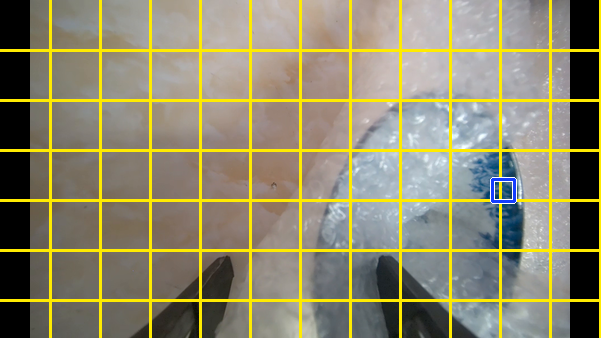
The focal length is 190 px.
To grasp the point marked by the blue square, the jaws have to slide right.
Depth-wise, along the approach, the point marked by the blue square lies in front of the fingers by 0.6 inches.
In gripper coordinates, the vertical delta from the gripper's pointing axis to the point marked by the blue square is 1.4 inches up.
